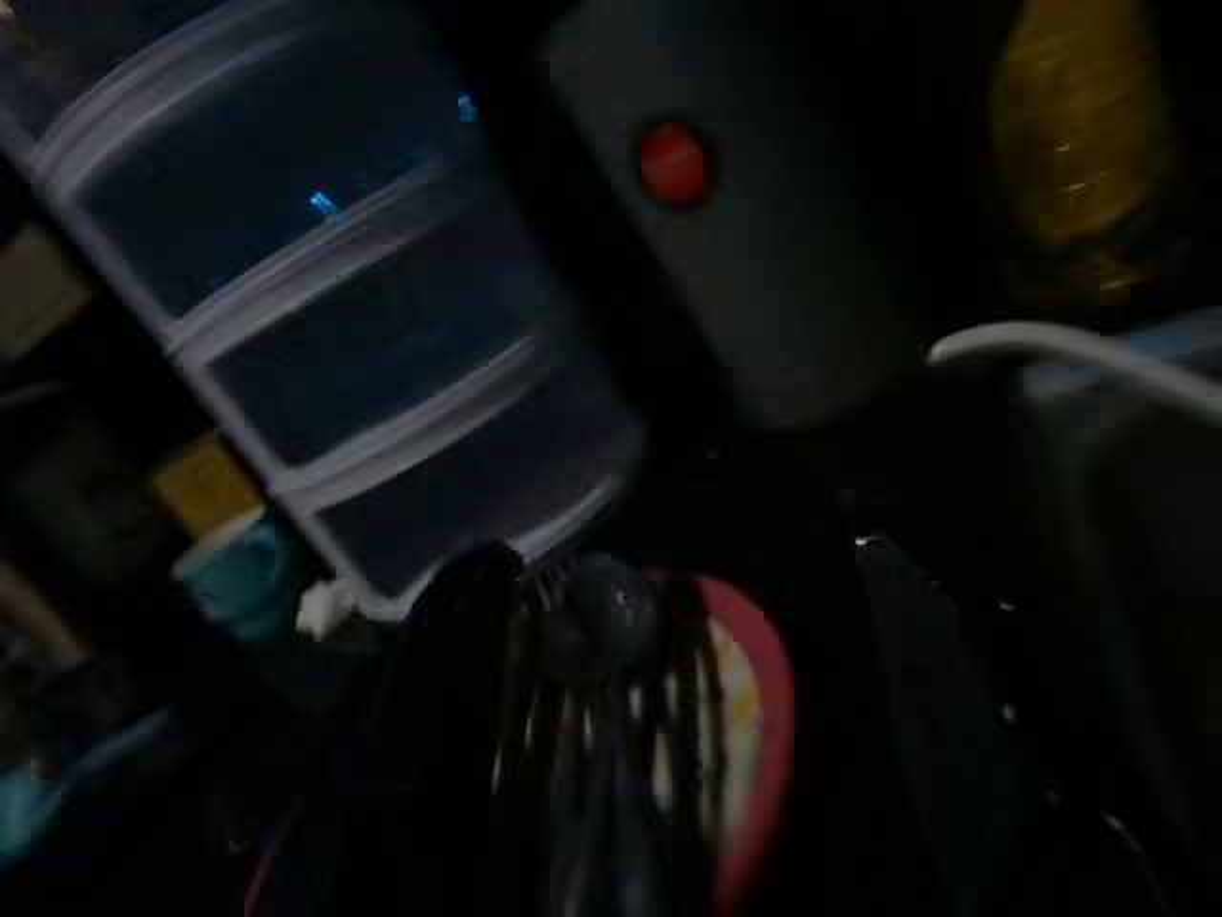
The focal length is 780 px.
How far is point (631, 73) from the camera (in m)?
0.370
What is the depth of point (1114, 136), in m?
0.370
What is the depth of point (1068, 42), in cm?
35.9
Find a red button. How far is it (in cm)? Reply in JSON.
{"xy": [673, 148], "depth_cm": 37.6}
